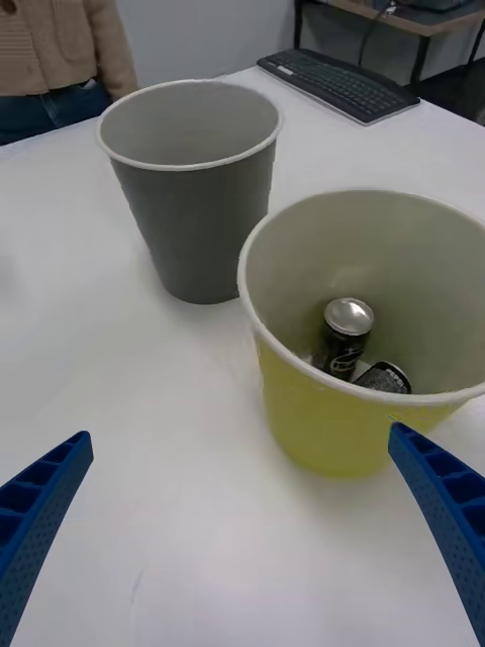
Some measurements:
the keyboard @ [338, 84] camera depth - 37.0 inches
closer to camera (the gray bin @ [197, 202] vs the green bin @ [334, 434]) - the green bin
the can @ [382, 378] depth (from camera) - 16.7 inches
the gray bin @ [197, 202] real width - 7.0 inches
